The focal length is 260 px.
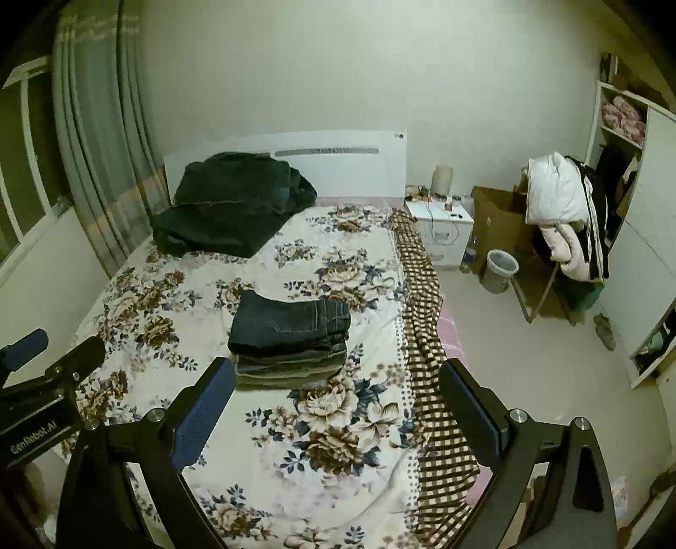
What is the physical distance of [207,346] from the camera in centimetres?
84.2

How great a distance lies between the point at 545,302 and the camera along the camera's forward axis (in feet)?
5.379

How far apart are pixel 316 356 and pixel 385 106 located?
64.16 inches

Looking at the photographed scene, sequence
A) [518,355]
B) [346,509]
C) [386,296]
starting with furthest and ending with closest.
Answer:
1. [518,355]
2. [386,296]
3. [346,509]

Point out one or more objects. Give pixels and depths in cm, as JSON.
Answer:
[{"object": "white nightstand", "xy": [440, 228], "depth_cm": 161.9}, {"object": "cardboard box", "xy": [503, 220], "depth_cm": 150.0}, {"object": "checked blanket", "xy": [427, 338], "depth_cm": 84.8}, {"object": "bin", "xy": [501, 270], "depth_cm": 153.0}]

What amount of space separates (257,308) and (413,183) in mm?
1603

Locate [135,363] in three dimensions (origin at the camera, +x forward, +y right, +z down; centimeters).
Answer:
(75.5, -77.9, 30.0)

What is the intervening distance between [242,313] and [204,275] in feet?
2.001

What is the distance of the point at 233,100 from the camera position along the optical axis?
1.347 meters

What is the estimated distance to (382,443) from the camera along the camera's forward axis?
60.6 cm

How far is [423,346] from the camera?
0.821 metres

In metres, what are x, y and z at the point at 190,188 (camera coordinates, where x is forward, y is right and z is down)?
(1.269, -0.849, -0.567)

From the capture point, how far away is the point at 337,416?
673 mm

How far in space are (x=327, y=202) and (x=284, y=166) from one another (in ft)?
1.251

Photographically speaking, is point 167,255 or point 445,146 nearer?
point 167,255

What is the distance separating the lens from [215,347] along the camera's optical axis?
0.845 meters

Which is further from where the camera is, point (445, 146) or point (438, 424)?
point (445, 146)

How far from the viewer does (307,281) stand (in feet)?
3.623
